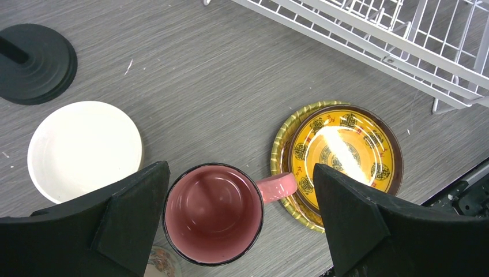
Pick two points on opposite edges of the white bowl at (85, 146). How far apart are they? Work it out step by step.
Actual span ≈ 11.4 cm
Edge pixels: (28, 168), (135, 126)
Span in pixels = √((135 − 28)² + (168 − 126)²) = 115 px
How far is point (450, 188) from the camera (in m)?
0.367
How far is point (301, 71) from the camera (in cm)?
37.3
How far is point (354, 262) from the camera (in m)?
0.095
